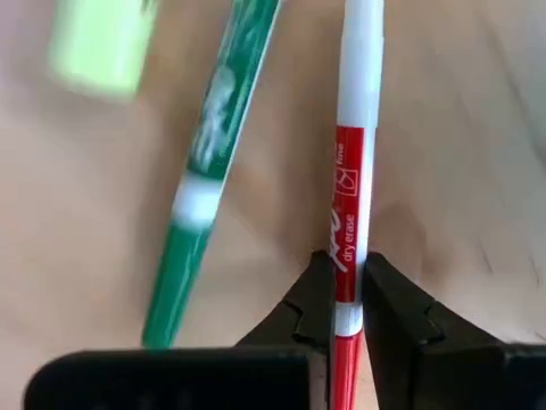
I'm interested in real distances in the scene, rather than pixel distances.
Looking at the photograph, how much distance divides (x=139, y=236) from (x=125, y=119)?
0.034 m

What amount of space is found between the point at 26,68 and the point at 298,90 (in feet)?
0.220

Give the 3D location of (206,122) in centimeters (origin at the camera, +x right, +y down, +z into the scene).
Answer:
(-1.6, -2.0, 9.2)

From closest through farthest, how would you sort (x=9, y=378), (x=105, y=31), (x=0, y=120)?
1. (x=105, y=31)
2. (x=0, y=120)
3. (x=9, y=378)

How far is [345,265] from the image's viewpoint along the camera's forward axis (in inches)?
3.71

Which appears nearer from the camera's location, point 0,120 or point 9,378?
point 0,120

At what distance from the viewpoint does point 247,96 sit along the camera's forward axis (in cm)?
9.1

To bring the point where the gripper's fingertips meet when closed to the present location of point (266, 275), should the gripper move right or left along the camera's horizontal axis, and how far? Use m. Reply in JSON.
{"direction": "left", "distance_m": 0.023}

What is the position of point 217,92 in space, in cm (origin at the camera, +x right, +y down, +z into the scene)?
(-1.3, -2.7, 8.9)

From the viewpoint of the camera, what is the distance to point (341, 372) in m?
0.100

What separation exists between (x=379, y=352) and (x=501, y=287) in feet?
0.213

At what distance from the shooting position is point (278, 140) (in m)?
0.101

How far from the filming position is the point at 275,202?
0.353ft

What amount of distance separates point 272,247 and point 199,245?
0.85 inches

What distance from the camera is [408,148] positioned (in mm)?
100

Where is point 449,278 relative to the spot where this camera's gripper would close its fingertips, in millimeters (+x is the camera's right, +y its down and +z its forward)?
(36, 5, 8)

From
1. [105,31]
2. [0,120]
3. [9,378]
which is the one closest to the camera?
[105,31]

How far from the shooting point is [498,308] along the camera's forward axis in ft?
0.389

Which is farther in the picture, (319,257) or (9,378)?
(9,378)

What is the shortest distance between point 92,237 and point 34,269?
0.022m

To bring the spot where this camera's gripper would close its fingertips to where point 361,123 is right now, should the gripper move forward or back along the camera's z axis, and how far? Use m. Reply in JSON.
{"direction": "back", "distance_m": 0.022}

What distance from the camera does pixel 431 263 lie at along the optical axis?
0.372 feet

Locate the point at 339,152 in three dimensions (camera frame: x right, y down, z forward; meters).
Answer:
(0.016, -0.013, 0.088)

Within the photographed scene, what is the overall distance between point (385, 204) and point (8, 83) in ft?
0.338

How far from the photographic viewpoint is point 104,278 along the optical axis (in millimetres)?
118

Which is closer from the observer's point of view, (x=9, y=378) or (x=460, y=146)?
(x=460, y=146)

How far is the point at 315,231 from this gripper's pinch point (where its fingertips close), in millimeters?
14
